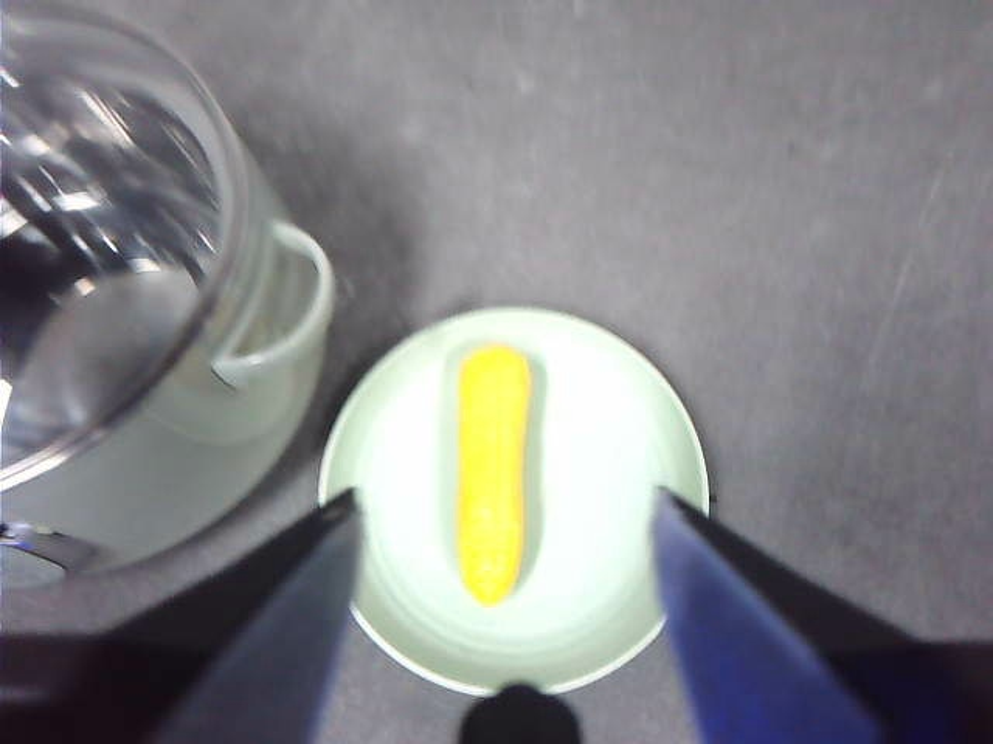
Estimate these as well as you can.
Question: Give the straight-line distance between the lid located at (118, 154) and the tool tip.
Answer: 35.7 cm

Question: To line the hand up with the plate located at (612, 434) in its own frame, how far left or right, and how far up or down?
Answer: 5.8 cm right and 10.3 cm down

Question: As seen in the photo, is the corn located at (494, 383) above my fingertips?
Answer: yes

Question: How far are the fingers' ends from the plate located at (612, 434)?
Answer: 26.3 cm

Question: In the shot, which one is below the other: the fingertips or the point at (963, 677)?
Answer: the point at (963, 677)

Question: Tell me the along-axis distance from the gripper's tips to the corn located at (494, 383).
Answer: 22.5 cm

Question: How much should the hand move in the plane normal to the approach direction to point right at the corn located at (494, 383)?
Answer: 0.7 cm left and 6.7 cm down

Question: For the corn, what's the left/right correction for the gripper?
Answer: 0.7 cm left

